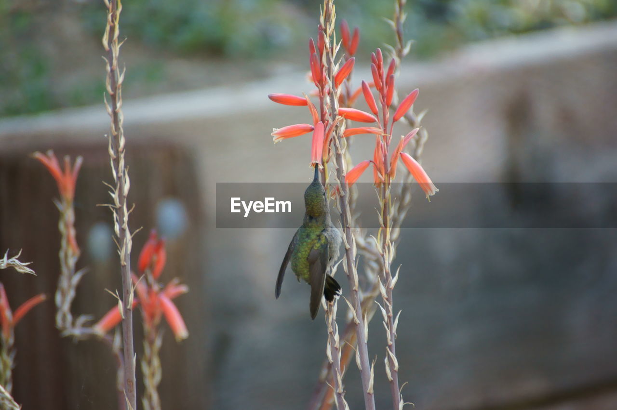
Query: What is the maximum extent of the hummingbird @ (314,249), in meters?
Result: About 0.090 meters.
Query: Compute the real length of the coral flower cluster @ (356,115). Use meters.
Result: 0.114 meters, roughly.
Query: Depth to the coral flower cluster @ (356,115), please. Use meters.
Result: Roughly 0.533 meters.
Query: What's the camera's distance to the hummingbird @ (314,249), in meters?
Result: Depth: 0.524 meters.
